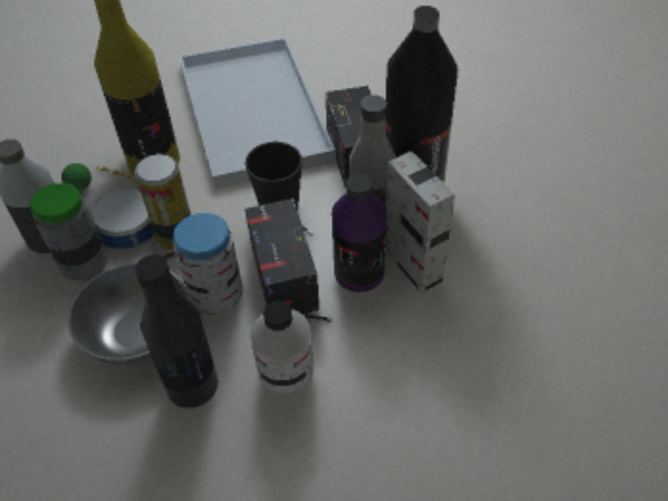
Question: How much distance separates the camera from the box at column 417, row 221? Answer in cm. Digits only.
Answer: 90.0

Question: Estimate the true distance between the bottle at column 421, row 93 and the box at column 417, row 221. Answer in cm. Digits only.
Answer: 15.3

Question: closer to camera: the cup at column 275, row 167 or the bottle at column 421, row 93?
Answer: bottle

